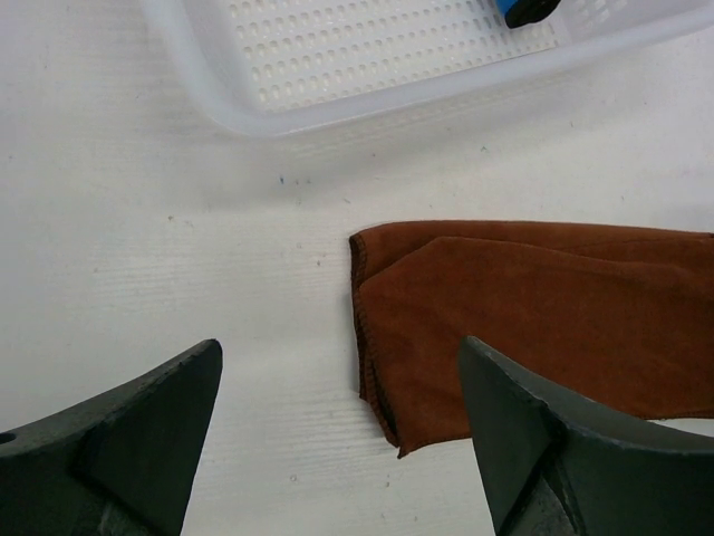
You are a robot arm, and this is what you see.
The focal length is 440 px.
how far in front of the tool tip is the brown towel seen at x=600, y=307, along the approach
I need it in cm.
12.1 centimeters
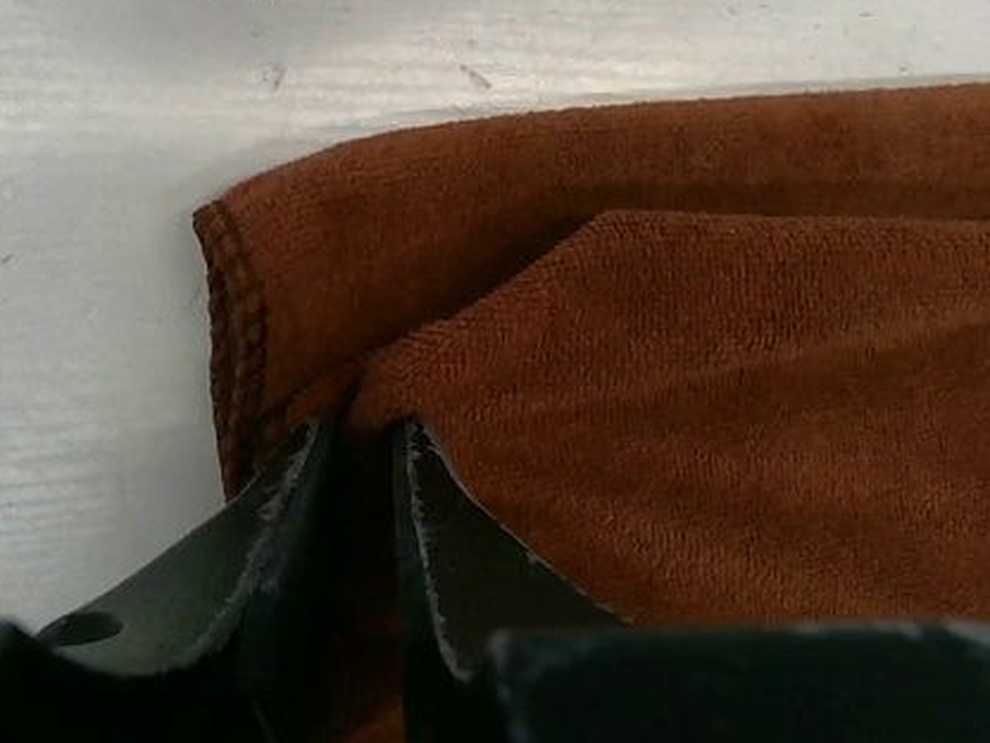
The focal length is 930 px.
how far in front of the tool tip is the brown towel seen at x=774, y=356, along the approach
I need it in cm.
1.4 centimeters
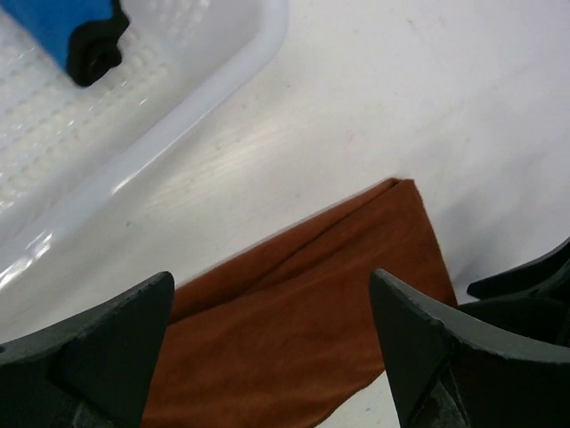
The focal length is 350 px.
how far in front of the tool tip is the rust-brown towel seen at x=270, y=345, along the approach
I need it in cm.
2.4 centimeters
